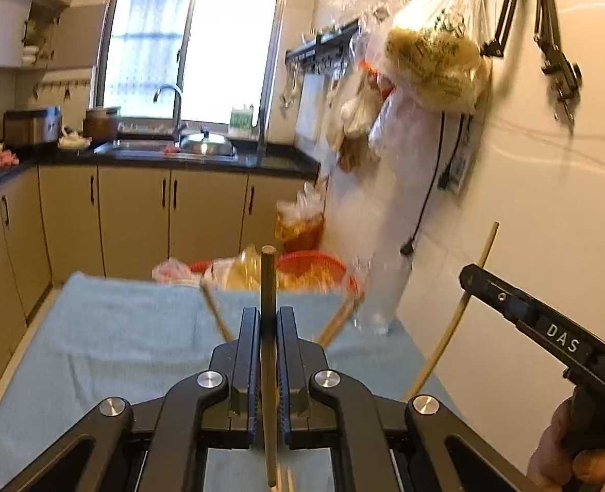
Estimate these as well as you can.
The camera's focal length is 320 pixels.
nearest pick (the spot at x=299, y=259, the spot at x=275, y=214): The spot at x=299, y=259.
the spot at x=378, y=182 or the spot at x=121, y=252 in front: The spot at x=378, y=182.
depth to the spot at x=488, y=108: 54.8 cm.
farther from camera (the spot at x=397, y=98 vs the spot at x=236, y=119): The spot at x=236, y=119.
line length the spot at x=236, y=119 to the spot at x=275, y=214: 73.5 cm.
